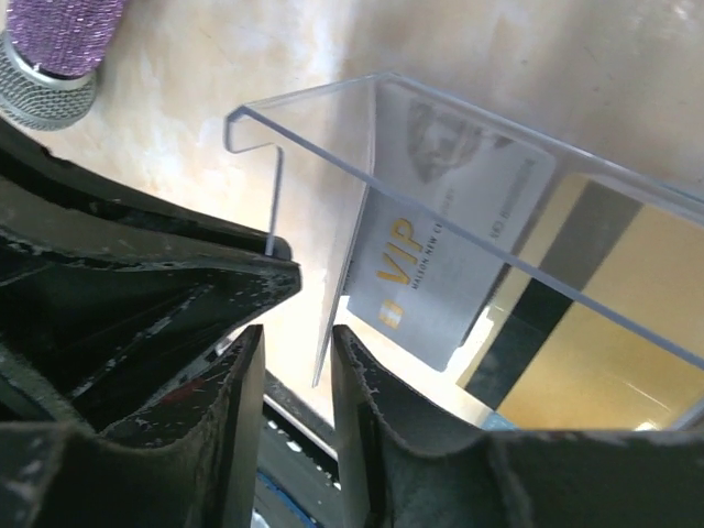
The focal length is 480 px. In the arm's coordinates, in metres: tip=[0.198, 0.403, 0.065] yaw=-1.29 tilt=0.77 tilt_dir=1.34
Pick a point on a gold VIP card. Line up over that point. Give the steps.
Gold VIP card: pixel (421, 277)
Where the gripper would land: (372, 280)
Gap right in the image ≈ 0.020 m
Gap up in the image ≈ 0.010 m
Image right, in the arm's axes = (cos(yaw), sin(yaw)) = (cos(-1.29), sin(-1.29)) = (0.277, -0.961)
Image up, in the arm's axes = (-sin(yaw), cos(yaw)) = (0.961, 0.277)
Move = gap right × image right + gap up × image up = 0.020 × (0.277, -0.961) + 0.010 × (0.961, 0.277) = (0.015, -0.016) m
Goal = tip + move = (0.198, 0.403) + (0.015, -0.016) = (0.213, 0.387) m
Distance to move = √(0.015² + (-0.016)²) = 0.022 m
Lined up before the move (within 0.02 m)? 0.022 ≥ 0.02, so no
